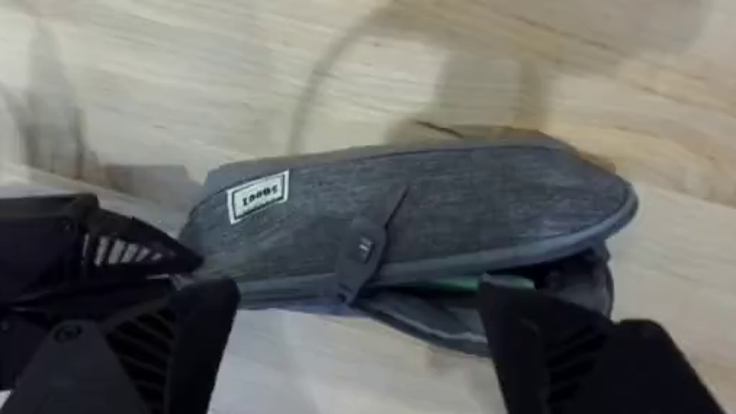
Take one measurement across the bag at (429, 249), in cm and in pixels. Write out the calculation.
Physical size ≈ 19.1 cm
Endpoints: (203, 262), (605, 240)
Size in pixels = √((605 - 203)² + (262 - 240)²) = 403 px
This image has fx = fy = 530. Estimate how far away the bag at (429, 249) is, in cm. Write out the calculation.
Depth = focal length · physical size / size in pixels = 530 · 19.1 / 403 = 25.1 cm
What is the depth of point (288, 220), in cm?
25.7
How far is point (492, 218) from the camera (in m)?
0.24
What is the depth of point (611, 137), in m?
0.29
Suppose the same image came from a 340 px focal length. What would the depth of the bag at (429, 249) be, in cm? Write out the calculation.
Depth = focal length · physical size / size in pixels = 340 · 19.1 / 403 = 16.1 cm
